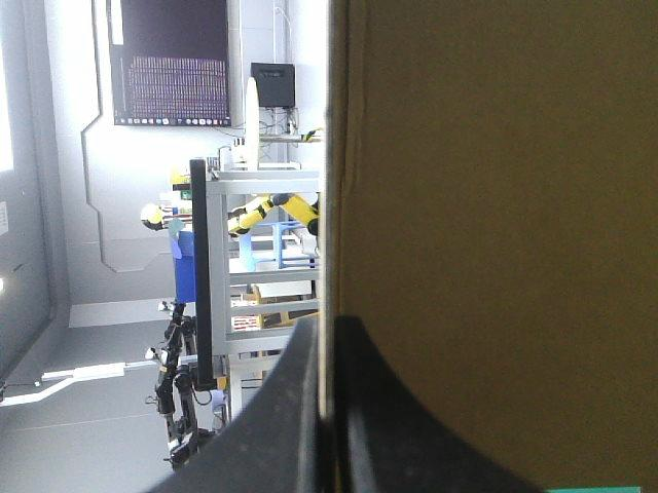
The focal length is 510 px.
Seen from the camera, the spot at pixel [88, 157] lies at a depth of 4.54 meters.
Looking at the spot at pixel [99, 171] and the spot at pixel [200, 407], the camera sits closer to the spot at pixel [200, 407].
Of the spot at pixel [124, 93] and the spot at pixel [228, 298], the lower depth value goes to the spot at pixel [228, 298].
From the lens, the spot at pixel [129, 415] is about 3.44 meters away.
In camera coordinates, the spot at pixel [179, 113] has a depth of 4.57 meters.
